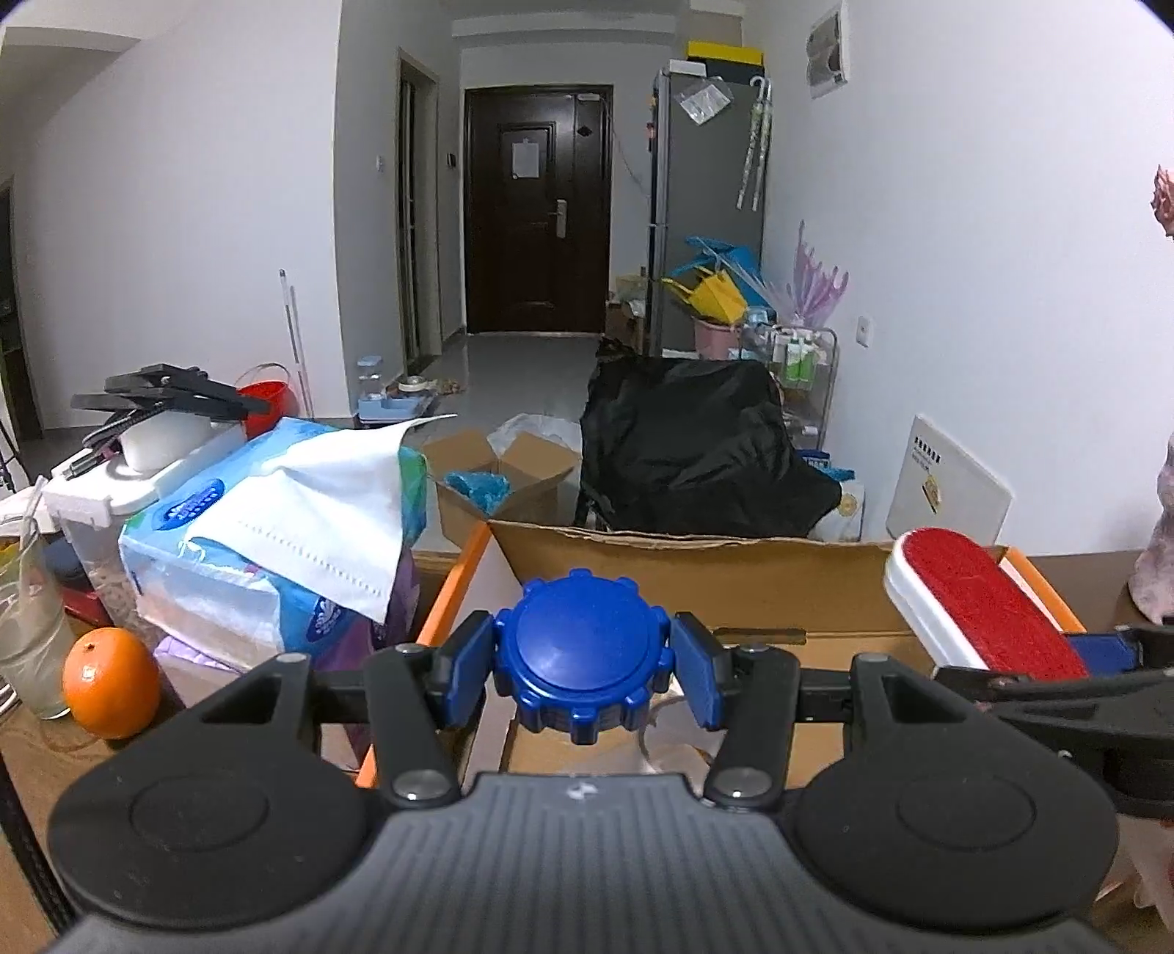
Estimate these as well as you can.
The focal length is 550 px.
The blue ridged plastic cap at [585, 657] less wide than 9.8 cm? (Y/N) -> Y
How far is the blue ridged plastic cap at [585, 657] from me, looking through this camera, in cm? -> 13.2 cm
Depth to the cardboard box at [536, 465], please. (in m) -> 1.683 m
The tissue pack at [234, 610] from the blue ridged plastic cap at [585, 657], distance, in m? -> 0.135 m
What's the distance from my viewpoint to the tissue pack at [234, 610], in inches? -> 6.7 in
